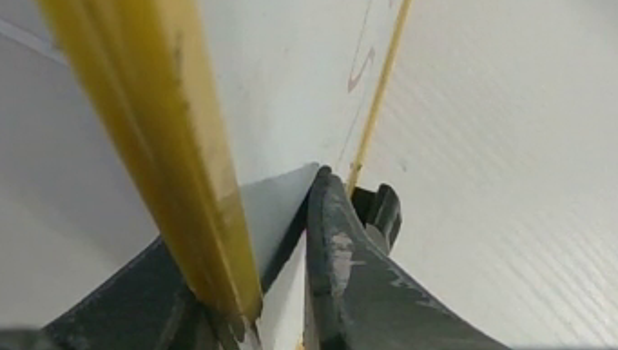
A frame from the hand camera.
> i need the depth for the spot at pixel (406, 330)
7.9 centimetres
> So how far away from us is the spot at pixel (608, 155) in this picture?
33.9 centimetres
> What's the distance to the spot at pixel (57, 265) from the camera position?
21.8 centimetres
> How far away does the spot at pixel (164, 169) sit from the point where this was shot?
7.3 centimetres
> Can you tell if the spot at pixel (530, 231) is more than 53 centimetres away from the camera? Write 1 for yes and 0 for no.
0
> As seen in the photo, which lies farther from the camera: the spot at pixel (426, 262) or the spot at pixel (298, 198)?
the spot at pixel (426, 262)
> Roughly how far is the spot at pixel (530, 231) from the spot at pixel (426, 262) in the actual scene?
5.2 centimetres
